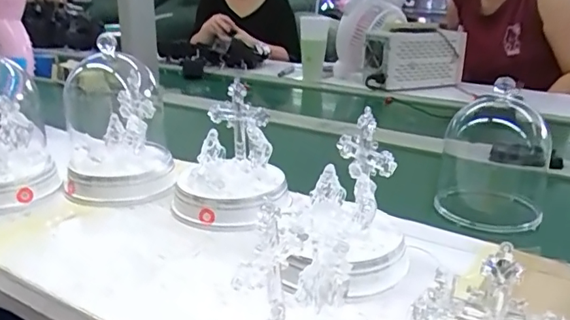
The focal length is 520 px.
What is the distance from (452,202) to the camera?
0.741 metres

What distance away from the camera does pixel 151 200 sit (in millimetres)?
698

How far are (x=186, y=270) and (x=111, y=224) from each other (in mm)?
163

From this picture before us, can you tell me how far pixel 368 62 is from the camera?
1.665 meters

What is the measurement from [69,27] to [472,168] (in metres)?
2.122

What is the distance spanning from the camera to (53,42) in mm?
2477

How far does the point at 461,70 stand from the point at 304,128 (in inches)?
24.06

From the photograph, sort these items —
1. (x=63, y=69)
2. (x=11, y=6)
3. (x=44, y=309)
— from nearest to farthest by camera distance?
(x=44, y=309) → (x=11, y=6) → (x=63, y=69)

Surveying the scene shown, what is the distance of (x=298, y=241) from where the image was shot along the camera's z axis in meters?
0.420

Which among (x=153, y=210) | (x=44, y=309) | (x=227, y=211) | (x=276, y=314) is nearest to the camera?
(x=276, y=314)

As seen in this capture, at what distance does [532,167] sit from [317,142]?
1.240 feet

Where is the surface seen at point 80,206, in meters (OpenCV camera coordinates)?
(-0.272, 0.062, 0.698)

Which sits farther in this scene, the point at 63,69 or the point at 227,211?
the point at 63,69

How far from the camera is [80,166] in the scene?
73.5 cm

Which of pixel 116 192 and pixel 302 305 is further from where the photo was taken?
pixel 116 192

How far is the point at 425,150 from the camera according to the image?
0.933 metres

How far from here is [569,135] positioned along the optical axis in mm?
1066

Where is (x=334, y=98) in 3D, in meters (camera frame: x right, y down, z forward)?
(0.154, -0.193, 1.638)

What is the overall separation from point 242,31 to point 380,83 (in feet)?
2.794

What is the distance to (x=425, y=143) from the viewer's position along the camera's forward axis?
0.965m

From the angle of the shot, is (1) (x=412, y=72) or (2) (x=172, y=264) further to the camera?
(1) (x=412, y=72)

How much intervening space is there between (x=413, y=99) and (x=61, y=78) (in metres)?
0.967

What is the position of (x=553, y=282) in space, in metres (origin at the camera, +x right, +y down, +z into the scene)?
(0.266, 0.122, 0.521)
